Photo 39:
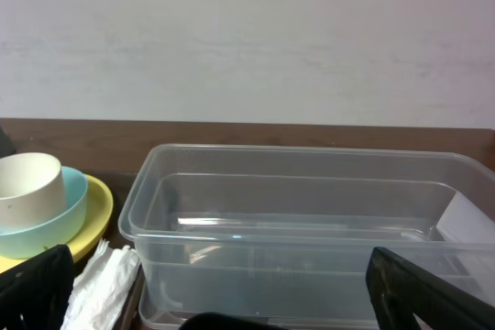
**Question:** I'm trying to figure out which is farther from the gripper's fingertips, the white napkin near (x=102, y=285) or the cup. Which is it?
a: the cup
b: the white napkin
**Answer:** a

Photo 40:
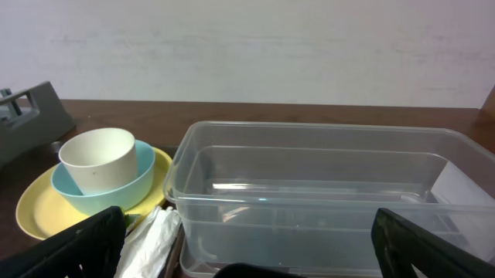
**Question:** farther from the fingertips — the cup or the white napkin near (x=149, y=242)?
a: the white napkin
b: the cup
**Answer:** b

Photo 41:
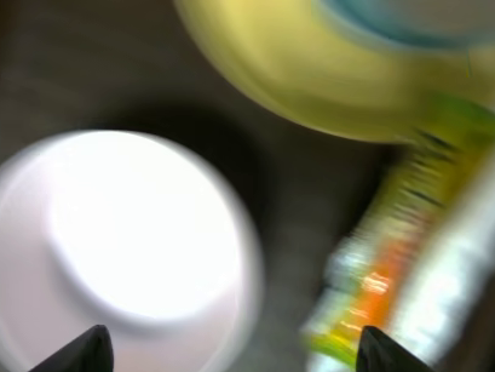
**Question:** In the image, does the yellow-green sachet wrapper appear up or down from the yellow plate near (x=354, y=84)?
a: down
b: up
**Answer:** a

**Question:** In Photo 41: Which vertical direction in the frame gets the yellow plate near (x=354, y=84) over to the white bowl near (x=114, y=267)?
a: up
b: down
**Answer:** b

